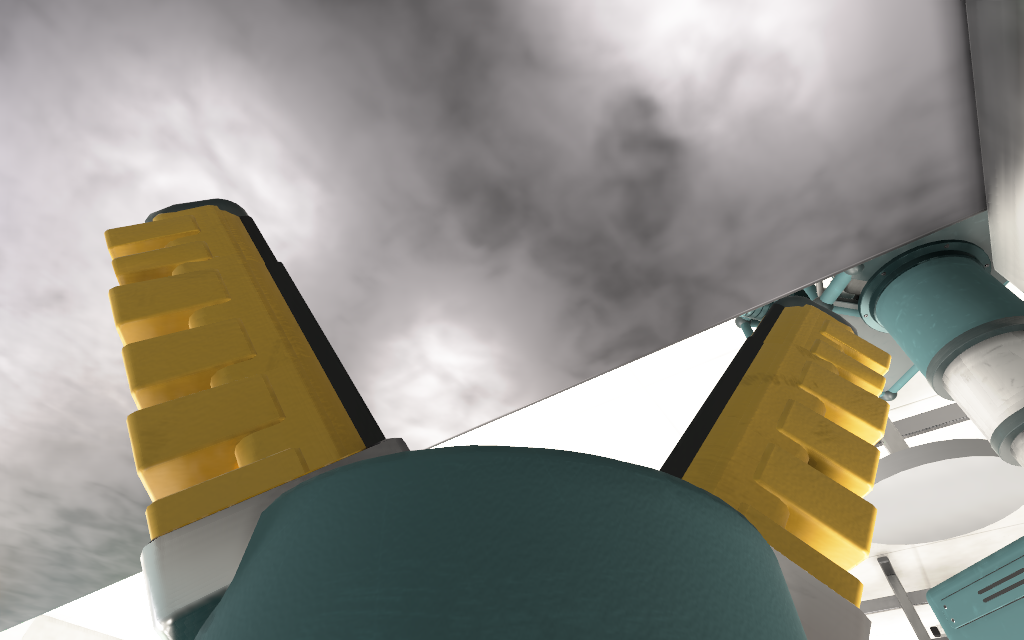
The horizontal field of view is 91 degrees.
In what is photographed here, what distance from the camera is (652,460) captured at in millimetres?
2068

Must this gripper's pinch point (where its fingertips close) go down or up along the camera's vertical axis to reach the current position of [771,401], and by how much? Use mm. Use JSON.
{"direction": "down", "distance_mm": 17}

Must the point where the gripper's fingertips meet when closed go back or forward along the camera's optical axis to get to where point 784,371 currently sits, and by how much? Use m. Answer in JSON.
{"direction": "back", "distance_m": 0.028}

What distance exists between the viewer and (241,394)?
65mm

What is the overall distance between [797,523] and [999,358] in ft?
2.830

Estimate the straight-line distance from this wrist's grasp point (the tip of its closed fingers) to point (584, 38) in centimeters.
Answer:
27.5

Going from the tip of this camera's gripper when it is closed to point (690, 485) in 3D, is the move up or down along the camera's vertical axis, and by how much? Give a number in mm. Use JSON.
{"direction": "down", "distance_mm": 20}

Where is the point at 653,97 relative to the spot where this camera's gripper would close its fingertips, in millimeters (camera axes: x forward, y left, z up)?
(227, -97, 149)

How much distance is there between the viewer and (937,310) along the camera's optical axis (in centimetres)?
75.6

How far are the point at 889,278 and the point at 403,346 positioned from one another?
2.682 feet

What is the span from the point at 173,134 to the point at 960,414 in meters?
2.106

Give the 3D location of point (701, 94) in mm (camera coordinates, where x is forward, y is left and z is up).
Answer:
(343, -129, 154)

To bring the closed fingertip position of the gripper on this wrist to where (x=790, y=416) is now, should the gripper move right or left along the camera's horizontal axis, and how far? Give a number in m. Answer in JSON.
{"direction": "right", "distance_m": 0.044}

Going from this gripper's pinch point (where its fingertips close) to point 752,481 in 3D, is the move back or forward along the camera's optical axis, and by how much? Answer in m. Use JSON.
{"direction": "back", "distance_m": 0.048}

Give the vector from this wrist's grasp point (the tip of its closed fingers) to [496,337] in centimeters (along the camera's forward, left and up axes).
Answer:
(37.5, 1.6, -2.1)

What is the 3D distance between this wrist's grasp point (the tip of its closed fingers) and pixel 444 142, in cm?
28.5

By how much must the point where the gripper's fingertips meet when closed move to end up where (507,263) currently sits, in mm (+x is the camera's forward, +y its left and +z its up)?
(318, 4, 45)

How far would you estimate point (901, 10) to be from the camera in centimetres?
30.9

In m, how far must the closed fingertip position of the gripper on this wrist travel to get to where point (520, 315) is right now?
0.356

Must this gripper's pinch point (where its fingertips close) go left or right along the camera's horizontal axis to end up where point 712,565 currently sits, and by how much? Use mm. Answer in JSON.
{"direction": "right", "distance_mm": 17}
